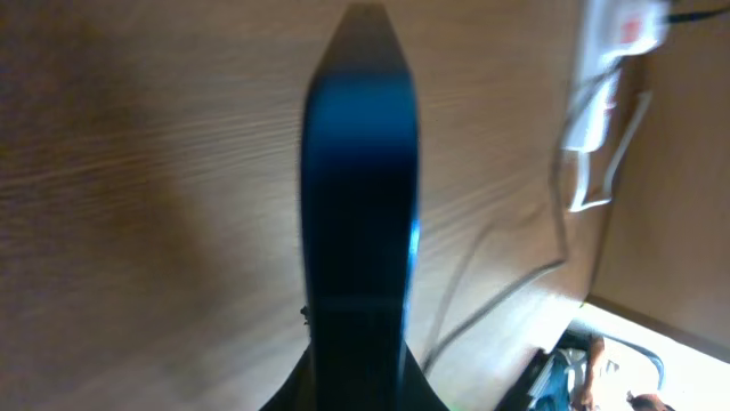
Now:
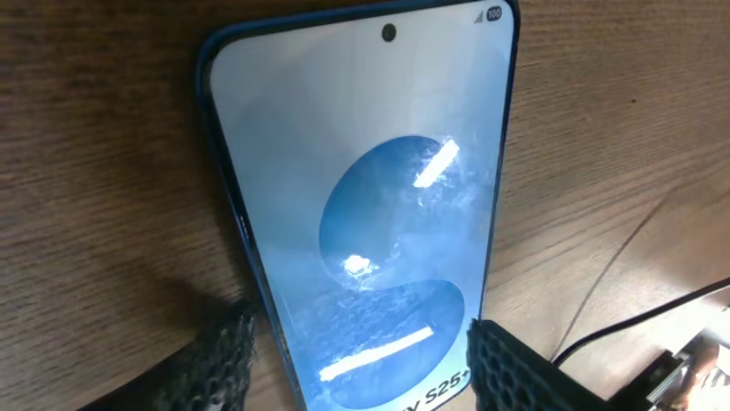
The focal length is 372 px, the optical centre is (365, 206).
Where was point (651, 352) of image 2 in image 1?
[526, 351]
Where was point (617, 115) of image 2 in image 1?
hidden
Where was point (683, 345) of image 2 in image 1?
[556, 342]
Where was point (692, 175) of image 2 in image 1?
[499, 204]
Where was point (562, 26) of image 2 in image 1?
hidden
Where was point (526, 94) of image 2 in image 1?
hidden
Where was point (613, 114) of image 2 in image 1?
hidden
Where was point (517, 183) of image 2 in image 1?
hidden
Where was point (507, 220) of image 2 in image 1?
hidden
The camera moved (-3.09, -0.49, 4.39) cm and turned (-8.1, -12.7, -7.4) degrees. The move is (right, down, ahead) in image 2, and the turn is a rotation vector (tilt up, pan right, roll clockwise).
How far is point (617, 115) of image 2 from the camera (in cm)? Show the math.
In image 1: hidden, so can't triangulate
Depth ~ 15.6 cm
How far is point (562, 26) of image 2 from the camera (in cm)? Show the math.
In image 1: hidden, so can't triangulate
Depth ~ 11.5 cm
